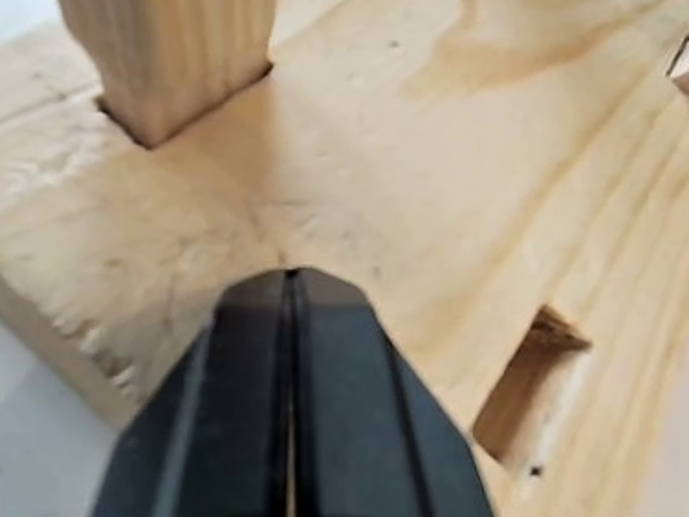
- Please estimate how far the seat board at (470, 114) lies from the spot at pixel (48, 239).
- 101 mm
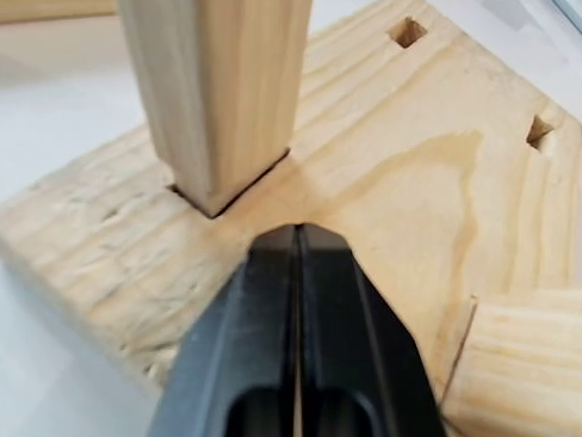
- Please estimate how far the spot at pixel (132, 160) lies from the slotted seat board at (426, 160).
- 103 mm
